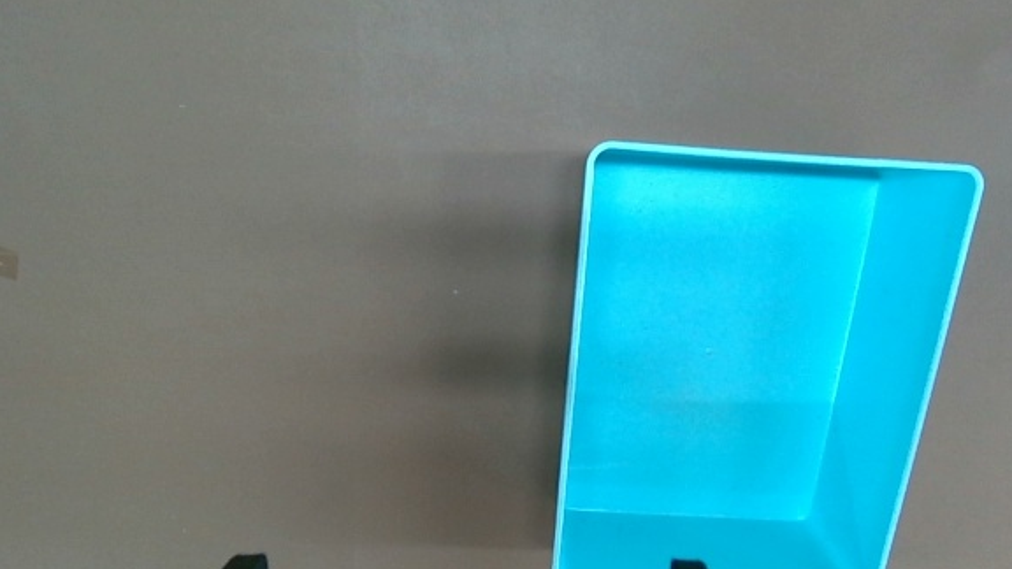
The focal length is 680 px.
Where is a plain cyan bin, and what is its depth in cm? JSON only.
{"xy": [756, 378], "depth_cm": 55.0}
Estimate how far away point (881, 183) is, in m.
0.501
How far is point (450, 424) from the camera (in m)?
0.560
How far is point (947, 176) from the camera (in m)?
0.428
